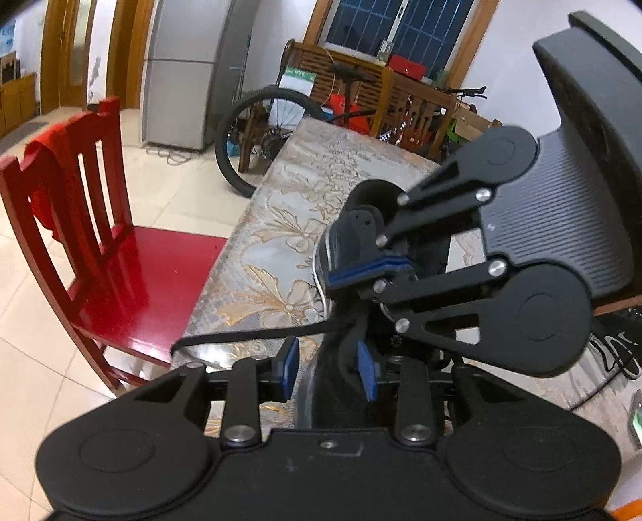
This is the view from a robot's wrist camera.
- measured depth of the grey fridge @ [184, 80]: 57.9 inches
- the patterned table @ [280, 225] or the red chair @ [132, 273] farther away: the red chair
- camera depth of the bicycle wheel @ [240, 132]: 70.2 inches
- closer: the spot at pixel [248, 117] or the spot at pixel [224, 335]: the spot at pixel [224, 335]
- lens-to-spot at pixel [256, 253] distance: 12.4 inches
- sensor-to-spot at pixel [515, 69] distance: 60.0 inches
